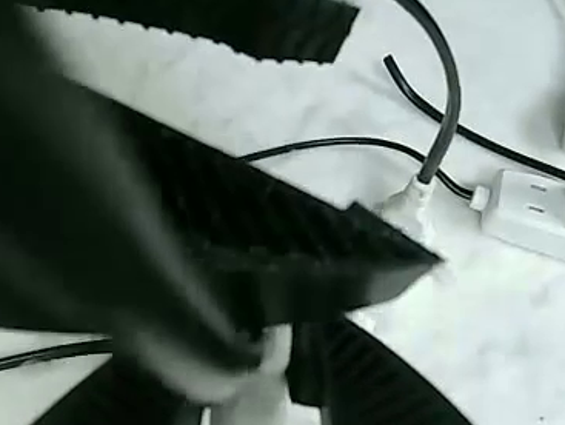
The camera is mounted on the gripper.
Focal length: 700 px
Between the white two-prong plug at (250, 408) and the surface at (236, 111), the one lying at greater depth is the surface at (236, 111).
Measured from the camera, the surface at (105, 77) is 349 millimeters away.
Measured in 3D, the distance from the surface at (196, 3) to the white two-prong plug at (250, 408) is 72 millimeters.
